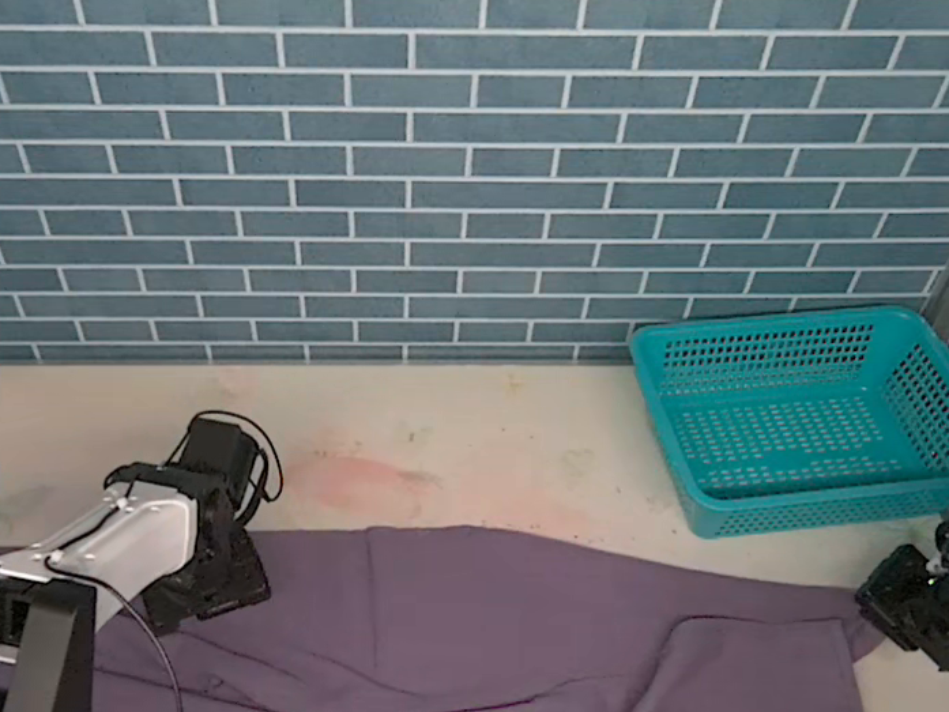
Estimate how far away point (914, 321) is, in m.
1.157
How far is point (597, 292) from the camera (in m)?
1.188
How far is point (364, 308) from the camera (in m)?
1.208
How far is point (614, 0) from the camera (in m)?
0.918
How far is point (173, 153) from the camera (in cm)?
103.8
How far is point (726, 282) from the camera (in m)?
1.172
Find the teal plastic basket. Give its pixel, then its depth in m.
(759, 421), 1.188 m
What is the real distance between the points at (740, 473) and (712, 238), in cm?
26.7
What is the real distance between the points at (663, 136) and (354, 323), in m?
0.417
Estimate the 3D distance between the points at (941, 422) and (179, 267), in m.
0.875
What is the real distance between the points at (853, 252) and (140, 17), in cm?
80.9
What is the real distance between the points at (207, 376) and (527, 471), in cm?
42.4
